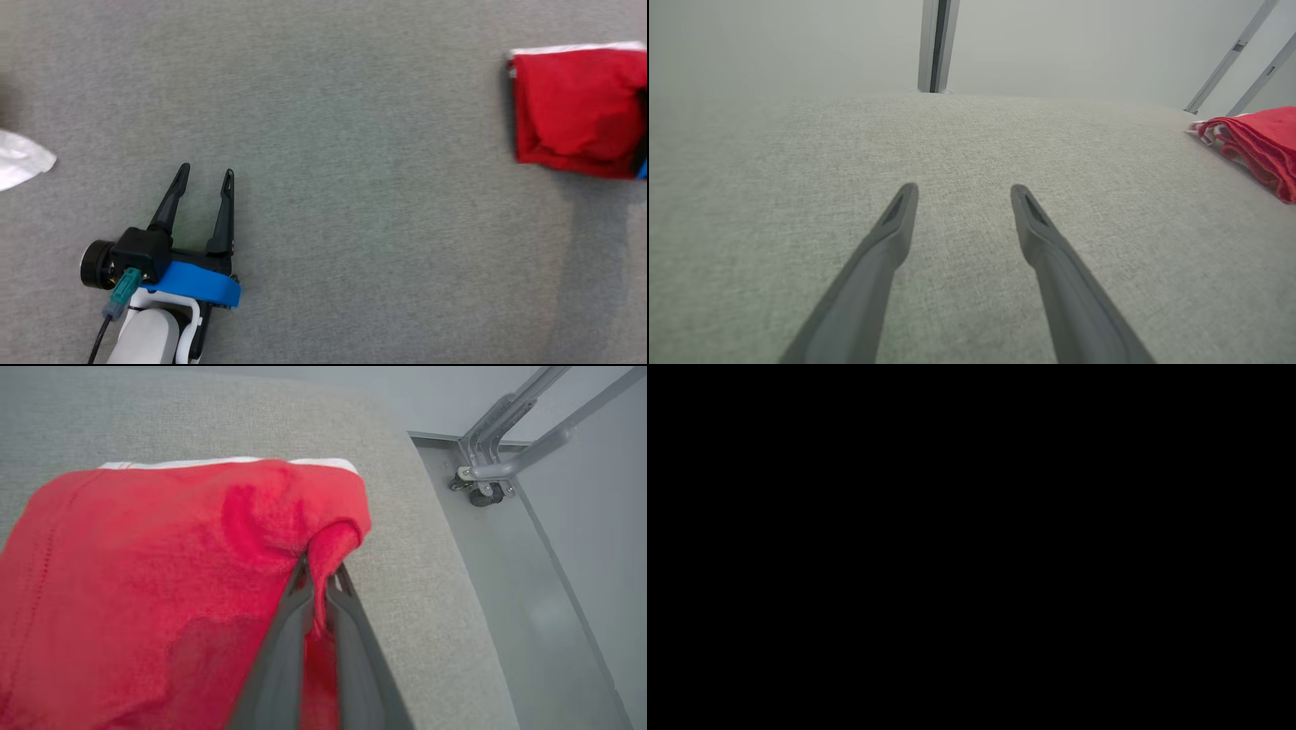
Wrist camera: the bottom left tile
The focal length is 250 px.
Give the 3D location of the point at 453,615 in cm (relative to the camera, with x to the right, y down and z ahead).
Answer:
(8.8, 4.8, 16.6)

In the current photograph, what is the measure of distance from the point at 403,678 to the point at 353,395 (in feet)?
0.774

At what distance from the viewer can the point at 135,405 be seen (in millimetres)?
165

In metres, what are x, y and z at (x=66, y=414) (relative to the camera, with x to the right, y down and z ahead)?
(-0.165, -0.084, 0.149)

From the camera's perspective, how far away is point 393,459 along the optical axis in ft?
0.691

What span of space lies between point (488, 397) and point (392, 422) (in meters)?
0.621

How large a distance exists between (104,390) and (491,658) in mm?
323

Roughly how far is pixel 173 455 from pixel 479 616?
0.233m

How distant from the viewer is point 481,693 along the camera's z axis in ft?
0.494

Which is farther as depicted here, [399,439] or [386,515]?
[399,439]

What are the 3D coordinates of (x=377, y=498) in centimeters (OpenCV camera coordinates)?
(4.1, -3.5, 18.5)

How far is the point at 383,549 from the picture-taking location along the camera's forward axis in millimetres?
169

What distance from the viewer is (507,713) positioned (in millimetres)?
151

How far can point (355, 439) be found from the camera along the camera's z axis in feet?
0.670

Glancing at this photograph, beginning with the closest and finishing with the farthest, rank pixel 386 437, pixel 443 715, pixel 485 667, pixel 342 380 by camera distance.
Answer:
1. pixel 443 715
2. pixel 485 667
3. pixel 386 437
4. pixel 342 380

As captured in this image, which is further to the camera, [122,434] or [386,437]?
[386,437]

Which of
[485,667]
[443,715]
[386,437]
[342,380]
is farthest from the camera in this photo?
[342,380]

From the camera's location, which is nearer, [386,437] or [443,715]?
[443,715]

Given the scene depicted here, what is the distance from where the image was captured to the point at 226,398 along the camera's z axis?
0.611ft

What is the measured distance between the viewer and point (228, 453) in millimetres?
166

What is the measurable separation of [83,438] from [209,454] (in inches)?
2.93

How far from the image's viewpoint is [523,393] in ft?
1.998

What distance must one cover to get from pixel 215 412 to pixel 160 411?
1.44 inches
